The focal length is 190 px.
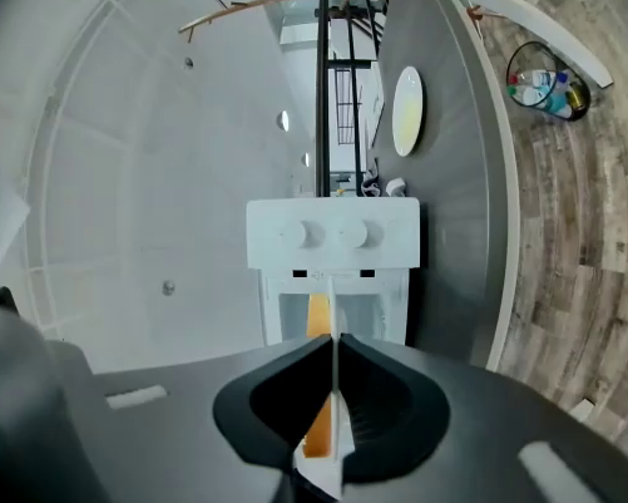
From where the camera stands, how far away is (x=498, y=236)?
103mm

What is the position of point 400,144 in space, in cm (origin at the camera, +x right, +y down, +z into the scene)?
(15.5, -19.8, 29.7)

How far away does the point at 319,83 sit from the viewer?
0.918 meters

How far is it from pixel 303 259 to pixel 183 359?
3.060m

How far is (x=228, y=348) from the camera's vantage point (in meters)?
2.609

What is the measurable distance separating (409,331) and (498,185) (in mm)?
270

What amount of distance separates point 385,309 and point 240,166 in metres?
4.607

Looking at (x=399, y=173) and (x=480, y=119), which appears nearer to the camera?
(x=480, y=119)

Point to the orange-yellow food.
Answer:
(317, 429)

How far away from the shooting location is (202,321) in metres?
3.008

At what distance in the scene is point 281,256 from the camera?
0.873ft

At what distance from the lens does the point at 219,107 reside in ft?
10.279

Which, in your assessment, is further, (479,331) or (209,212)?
(209,212)

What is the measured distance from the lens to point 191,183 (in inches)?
114.88

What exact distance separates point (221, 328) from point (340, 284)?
11.273 feet

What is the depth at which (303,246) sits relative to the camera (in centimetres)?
25.4

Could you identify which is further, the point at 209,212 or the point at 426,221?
the point at 209,212

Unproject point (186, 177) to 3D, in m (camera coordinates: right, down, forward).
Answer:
(-2.165, -1.202, 2.807)
